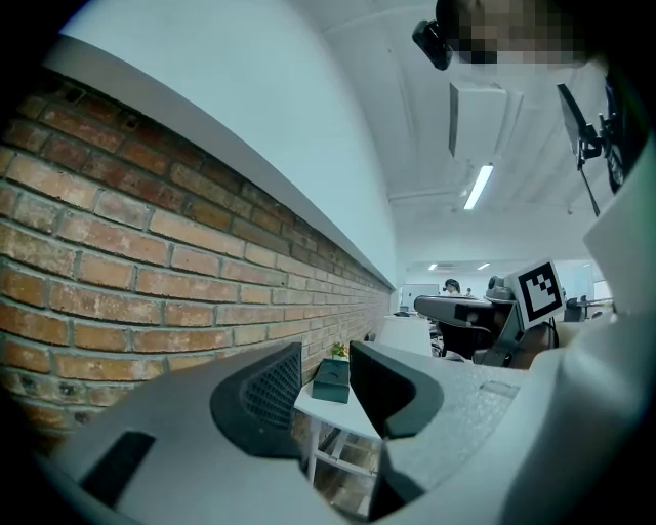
<question>From where this photo was taken, how far away is the point at (423, 281) (centimeters)? A rough figure will do. Don't use digits.</question>
<answer>Four hundred sixty-six centimetres</answer>
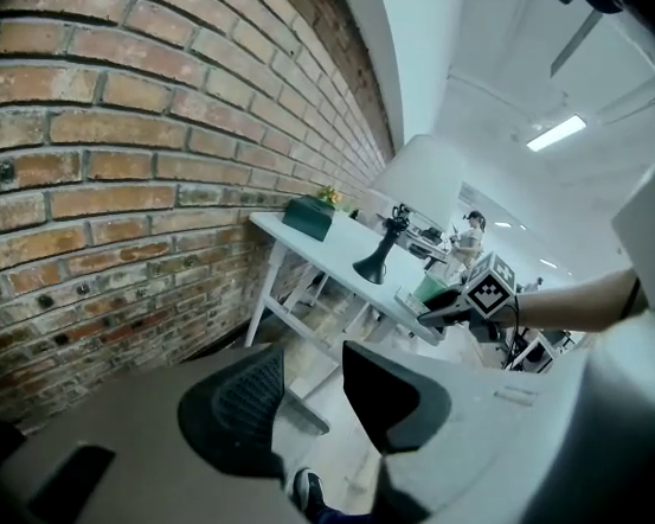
<question>From where this photo was taken, how far away is the point at (244, 263) (centimeters)? A rough figure will do. Don't use digits.</question>
<answer>Sixty-three centimetres</answer>
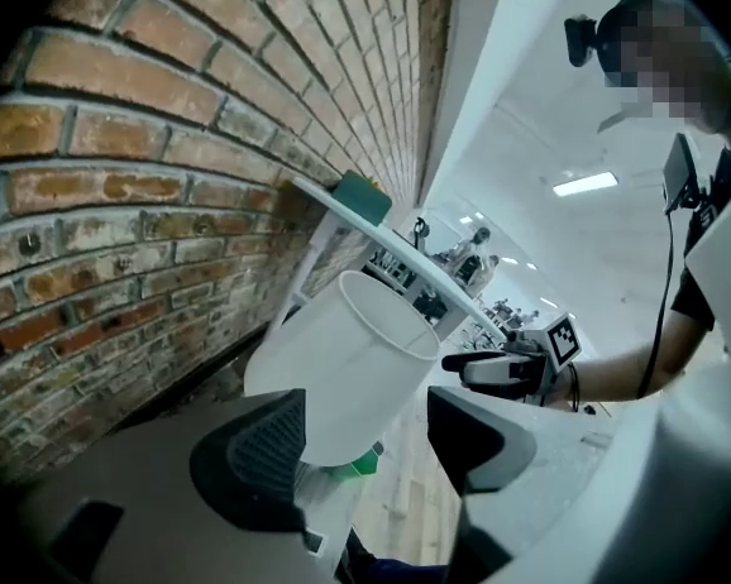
<question>From where this photo was taken, how far away is the point at (405, 424) (centimeters)? A rough figure will do. Don't use digits.</question>
<answer>One hundred centimetres</answer>
